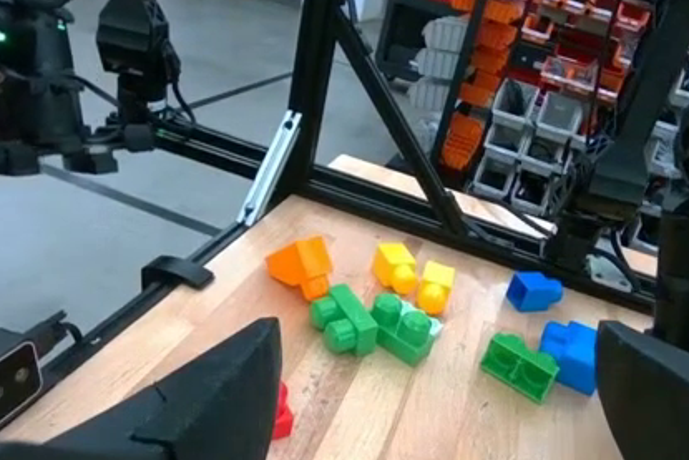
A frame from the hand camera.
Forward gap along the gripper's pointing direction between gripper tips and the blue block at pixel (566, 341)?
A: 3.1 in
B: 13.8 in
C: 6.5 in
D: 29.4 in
B
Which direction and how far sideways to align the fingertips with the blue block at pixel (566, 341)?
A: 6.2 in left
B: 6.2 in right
B
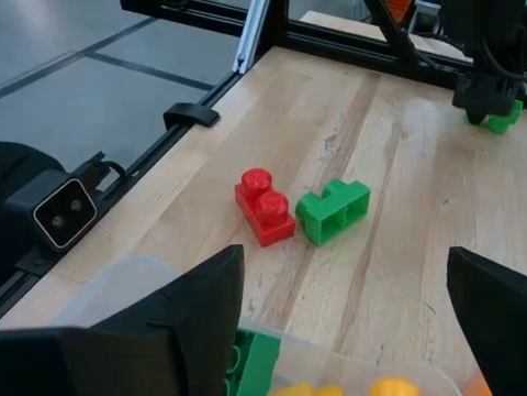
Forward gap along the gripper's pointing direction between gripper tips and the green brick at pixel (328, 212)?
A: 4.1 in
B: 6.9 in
B
